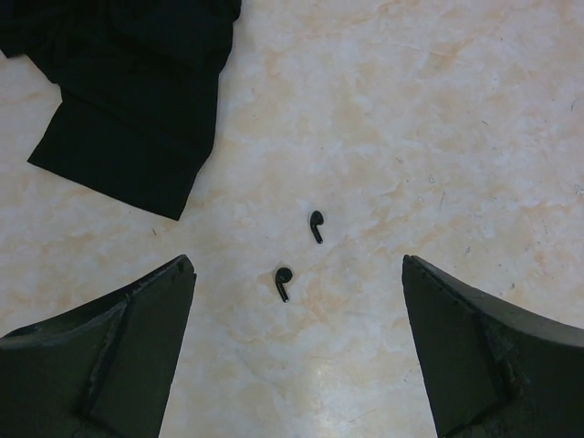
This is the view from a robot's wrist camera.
Estimate depth: the spot at pixel (271,230). Report lengths in centimetres. Reply in plain English. Answer: The estimated depth of the spot at pixel (271,230) from the camera is 36.1 centimeters.
Can you tell how far the spot at pixel (215,243) is from the camera in centimetres? Reply in plain English. Answer: The camera is separated from the spot at pixel (215,243) by 35.9 centimeters.
So how far away from us is the spot at pixel (179,253) in this picture in centimetres? Reply in plain English. Answer: The distance from the camera to the spot at pixel (179,253) is 35.7 centimeters.
Depth reading at the spot at pixel (173,411) in centimetres? Reply in plain English. Answer: The spot at pixel (173,411) sits 32.4 centimeters from the camera.
does the spot at pixel (181,88) sit further than 70 centimeters away from the lens Answer: no
